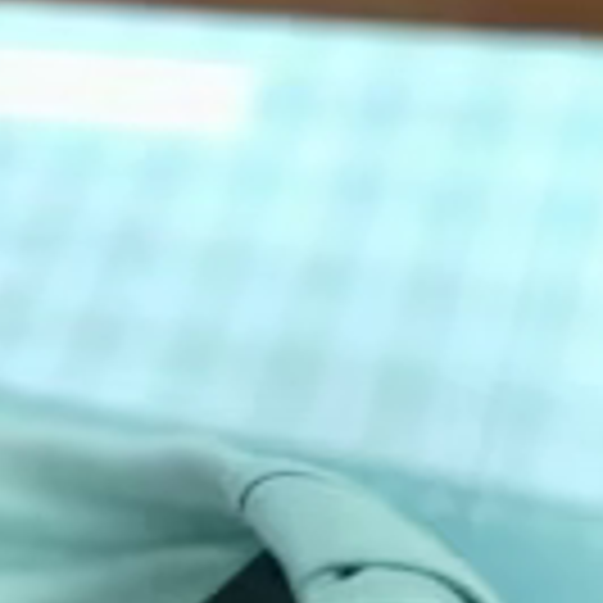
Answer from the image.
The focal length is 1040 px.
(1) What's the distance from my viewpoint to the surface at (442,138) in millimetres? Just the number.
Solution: 784
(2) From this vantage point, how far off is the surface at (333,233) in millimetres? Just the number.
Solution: 763
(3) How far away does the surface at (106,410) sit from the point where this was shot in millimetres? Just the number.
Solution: 735
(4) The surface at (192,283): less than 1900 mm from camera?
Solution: yes
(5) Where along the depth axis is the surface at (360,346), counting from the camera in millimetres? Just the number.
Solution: 715
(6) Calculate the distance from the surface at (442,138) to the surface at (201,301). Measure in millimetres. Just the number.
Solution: 217
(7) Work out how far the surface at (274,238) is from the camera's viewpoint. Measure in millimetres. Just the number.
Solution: 770
